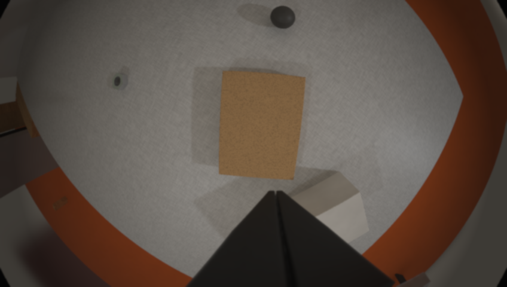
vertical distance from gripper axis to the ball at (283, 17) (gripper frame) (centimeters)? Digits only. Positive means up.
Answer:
+18
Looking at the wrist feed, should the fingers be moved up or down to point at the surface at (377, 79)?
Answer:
up
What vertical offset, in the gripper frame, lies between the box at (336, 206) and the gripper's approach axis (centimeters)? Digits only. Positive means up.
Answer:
-10
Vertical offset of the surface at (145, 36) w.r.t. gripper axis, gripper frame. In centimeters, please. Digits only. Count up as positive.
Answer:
+19
